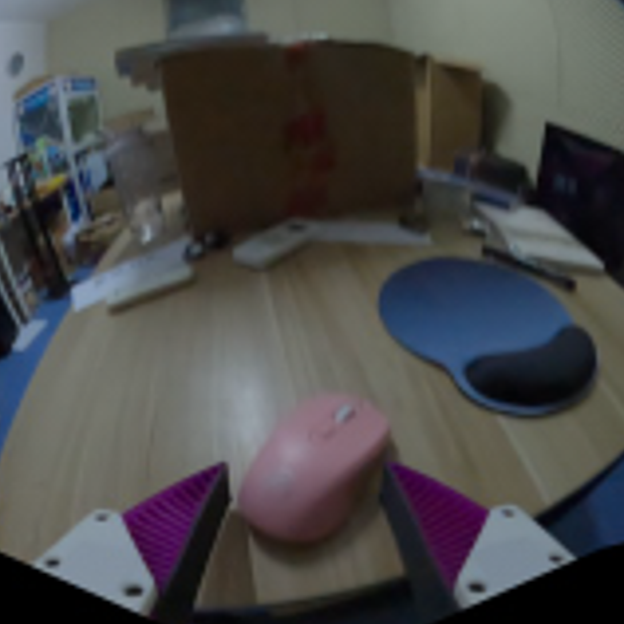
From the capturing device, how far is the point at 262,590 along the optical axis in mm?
136

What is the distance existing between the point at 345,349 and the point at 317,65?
0.431m

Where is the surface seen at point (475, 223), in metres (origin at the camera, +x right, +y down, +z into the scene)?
(0.267, -0.148, 0.506)

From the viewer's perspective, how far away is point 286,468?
0.170 m

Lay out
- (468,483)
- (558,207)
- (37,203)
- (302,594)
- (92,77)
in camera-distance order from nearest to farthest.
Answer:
(302,594)
(468,483)
(558,207)
(37,203)
(92,77)

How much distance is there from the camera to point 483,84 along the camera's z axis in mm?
1788

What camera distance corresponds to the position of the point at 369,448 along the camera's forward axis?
0.606ft

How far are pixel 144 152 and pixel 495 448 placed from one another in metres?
0.646

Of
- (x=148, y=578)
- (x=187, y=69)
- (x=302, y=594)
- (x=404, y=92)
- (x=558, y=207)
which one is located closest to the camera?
(x=148, y=578)

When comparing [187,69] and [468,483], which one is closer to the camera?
[468,483]

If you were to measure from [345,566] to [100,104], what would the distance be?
167.36 inches

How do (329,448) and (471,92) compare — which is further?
(471,92)

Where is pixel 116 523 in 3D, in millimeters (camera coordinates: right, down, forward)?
(-65, 69, 84)

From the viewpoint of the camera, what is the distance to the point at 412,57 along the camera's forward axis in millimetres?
457

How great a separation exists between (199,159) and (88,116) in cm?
357.2

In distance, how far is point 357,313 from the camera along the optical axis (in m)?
0.339

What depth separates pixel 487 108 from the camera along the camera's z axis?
185.2cm

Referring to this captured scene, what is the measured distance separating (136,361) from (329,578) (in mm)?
257

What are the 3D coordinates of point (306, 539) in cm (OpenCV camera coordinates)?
(-0.2, 11.9, 15.3)

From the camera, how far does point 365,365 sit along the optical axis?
0.278 metres

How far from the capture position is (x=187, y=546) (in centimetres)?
8.5

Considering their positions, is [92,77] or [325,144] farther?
[92,77]

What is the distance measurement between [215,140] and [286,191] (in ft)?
0.465
